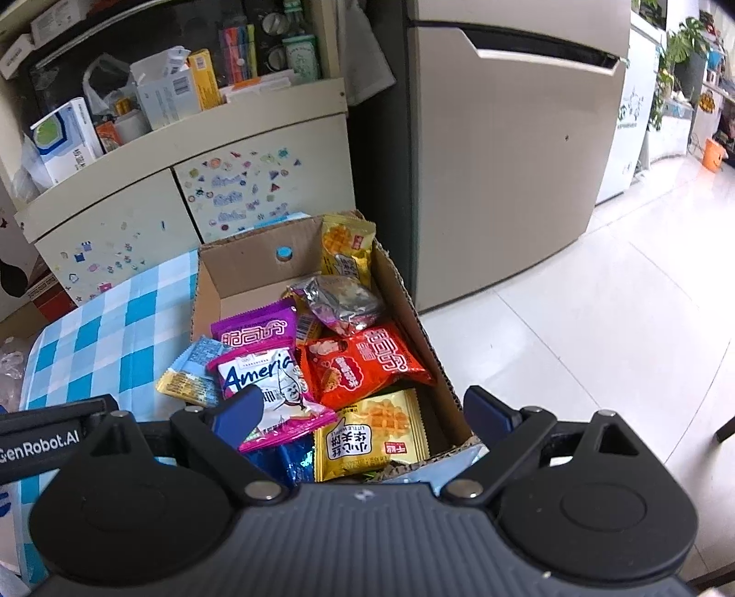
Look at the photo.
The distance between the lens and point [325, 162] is 48.6 cm.
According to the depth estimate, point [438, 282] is 64.7 cm from the camera.
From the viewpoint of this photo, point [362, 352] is 27.2 cm away.
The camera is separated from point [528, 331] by 66.3 cm.
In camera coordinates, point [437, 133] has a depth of 41.9 cm.
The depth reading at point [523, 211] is 60.6 cm.
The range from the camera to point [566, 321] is 66.8 cm.
